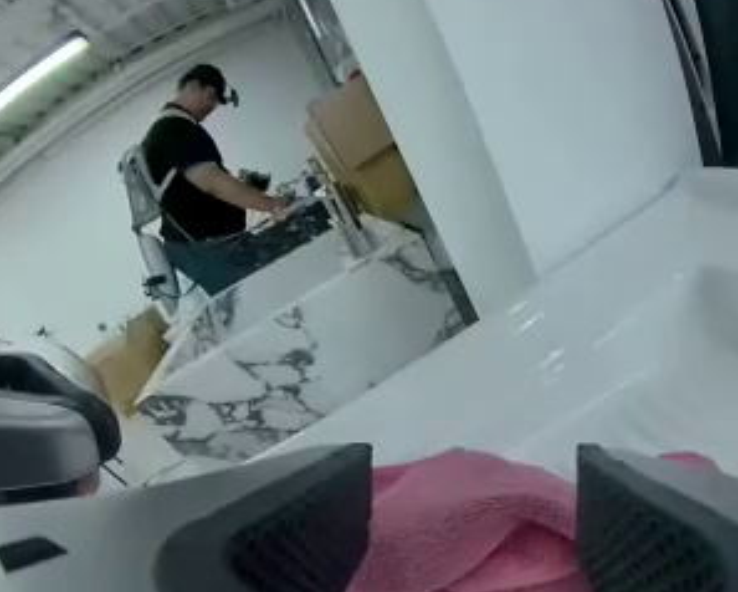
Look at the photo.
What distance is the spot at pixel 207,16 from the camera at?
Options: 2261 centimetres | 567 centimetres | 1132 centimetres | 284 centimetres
284 centimetres
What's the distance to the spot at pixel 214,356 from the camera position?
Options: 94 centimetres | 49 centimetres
49 centimetres
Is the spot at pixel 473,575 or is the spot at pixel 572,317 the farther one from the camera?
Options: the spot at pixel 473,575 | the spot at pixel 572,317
the spot at pixel 572,317
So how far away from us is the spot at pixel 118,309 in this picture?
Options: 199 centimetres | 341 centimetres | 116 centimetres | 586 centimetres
341 centimetres
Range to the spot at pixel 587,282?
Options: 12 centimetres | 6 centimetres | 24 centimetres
24 centimetres
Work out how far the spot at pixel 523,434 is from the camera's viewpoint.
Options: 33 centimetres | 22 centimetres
22 centimetres
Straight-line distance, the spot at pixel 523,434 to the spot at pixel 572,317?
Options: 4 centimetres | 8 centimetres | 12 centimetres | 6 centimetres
8 centimetres
